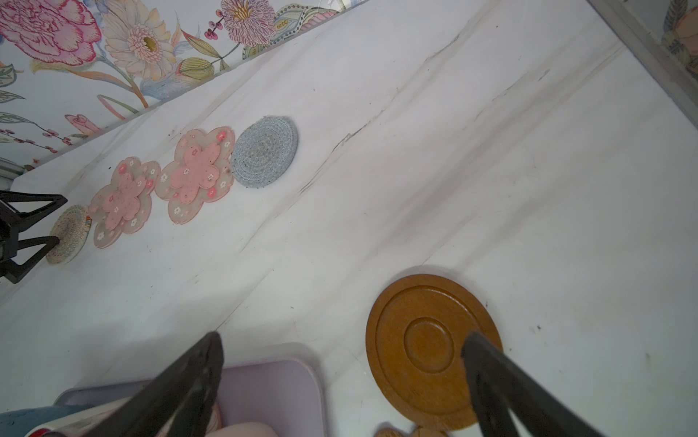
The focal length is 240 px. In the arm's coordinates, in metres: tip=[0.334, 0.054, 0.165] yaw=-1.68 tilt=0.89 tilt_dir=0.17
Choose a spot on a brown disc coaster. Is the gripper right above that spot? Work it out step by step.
Brown disc coaster: at (428, 343)
Where the gripper would land: (388, 325)
Error right in the picture ≈ 0.033 m
Error up in the picture ≈ -0.013 m
Picture right, in the arm's axes = (cos(yaw), sin(yaw)) = (cos(-1.68), sin(-1.68)) = (-0.109, -0.994)
Picture up, in the arm's axes = (-sin(yaw), cos(yaw)) = (0.994, -0.109)
Move = error right · picture right + error up · picture up = 0.033 · (-0.109, -0.994) + (-0.013) · (0.994, -0.109) = (-0.017, -0.031) m
Target = tip + move = (0.334, 0.054) + (-0.017, -0.031) = (0.317, 0.023) m
Distance to move = √((-0.017)² + (-0.031)²) = 0.035 m
Lined up (within 0.02 m)? 0.035 ≥ 0.02, so no
